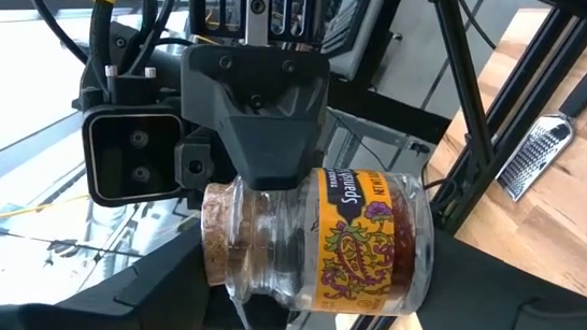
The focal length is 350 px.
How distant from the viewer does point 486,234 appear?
0.497 metres

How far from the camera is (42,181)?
3358 mm

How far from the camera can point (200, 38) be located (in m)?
0.161

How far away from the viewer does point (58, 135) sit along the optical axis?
11.857ft

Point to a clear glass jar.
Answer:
(362, 241)

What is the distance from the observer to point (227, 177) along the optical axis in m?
0.174

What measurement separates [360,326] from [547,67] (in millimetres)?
562

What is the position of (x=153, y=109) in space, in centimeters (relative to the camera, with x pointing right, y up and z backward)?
(-7.1, 2.8, -17.3)

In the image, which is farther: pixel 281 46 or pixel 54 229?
pixel 54 229

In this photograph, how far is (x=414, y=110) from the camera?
3.209ft

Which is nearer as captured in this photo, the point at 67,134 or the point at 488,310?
the point at 488,310

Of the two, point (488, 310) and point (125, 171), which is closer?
point (488, 310)

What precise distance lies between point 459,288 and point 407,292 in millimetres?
16

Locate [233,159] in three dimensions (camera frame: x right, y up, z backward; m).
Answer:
(-0.018, 0.002, -0.101)

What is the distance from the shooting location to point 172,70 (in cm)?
21.9

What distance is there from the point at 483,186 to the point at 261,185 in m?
0.526

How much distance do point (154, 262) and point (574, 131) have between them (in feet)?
1.657

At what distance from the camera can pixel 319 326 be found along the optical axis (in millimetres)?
3080
